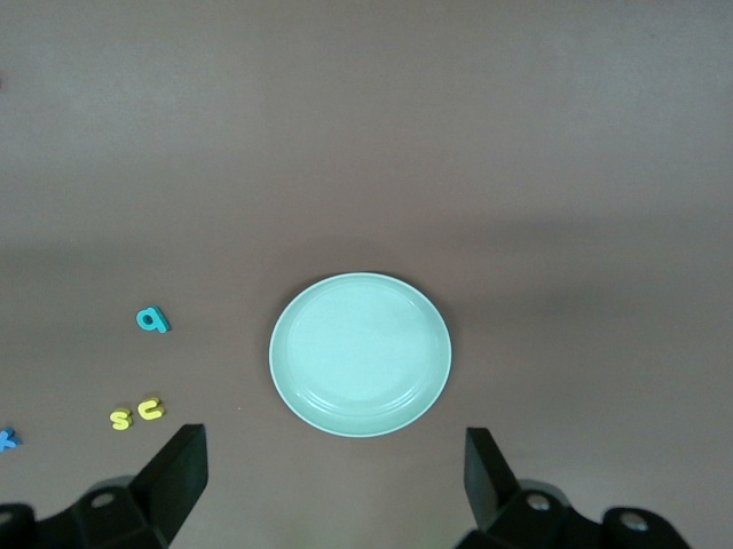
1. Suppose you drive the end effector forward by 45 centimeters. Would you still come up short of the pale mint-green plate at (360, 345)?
no
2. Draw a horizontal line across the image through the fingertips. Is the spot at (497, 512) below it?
yes
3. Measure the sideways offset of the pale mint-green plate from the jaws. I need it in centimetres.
0.4 centimeters to the right
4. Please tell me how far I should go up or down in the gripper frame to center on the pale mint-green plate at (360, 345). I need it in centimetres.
5.7 centimeters down
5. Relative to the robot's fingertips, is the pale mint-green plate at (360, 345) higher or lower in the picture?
higher
